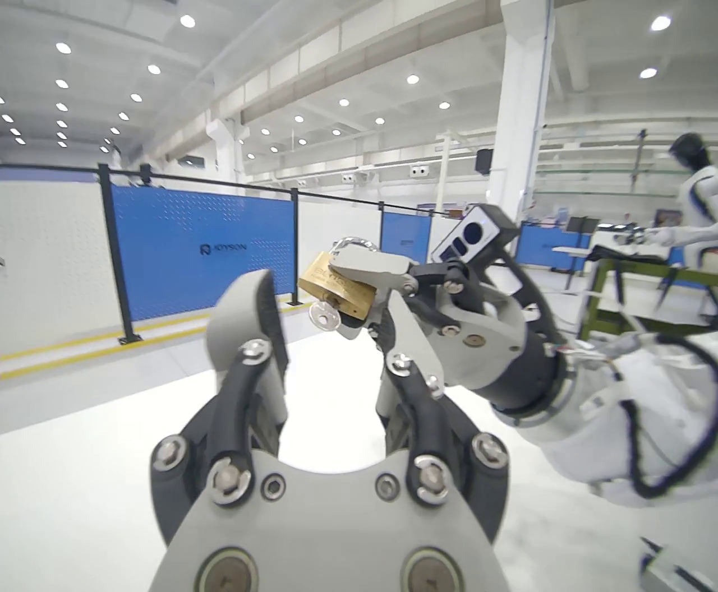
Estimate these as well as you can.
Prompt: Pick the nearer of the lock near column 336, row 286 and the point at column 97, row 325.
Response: lock near column 336, row 286

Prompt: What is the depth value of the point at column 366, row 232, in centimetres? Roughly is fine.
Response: 352

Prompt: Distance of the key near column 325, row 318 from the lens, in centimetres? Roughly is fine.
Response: 16

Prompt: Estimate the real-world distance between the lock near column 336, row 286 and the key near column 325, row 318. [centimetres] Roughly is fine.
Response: 2

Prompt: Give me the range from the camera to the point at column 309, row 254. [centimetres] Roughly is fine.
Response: 289

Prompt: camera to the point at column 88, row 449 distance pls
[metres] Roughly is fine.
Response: 0.31

